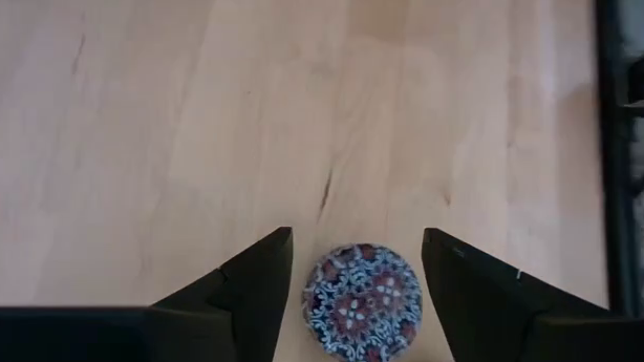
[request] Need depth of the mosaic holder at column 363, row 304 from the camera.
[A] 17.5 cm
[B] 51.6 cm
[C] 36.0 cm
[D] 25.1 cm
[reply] [A]
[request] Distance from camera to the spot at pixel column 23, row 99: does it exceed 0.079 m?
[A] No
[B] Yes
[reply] [B]
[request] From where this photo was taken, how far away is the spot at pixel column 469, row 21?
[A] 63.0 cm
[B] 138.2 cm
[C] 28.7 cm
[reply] [C]
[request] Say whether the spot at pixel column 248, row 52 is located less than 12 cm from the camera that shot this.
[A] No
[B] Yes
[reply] [A]
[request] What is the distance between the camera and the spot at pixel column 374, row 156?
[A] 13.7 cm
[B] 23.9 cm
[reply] [B]
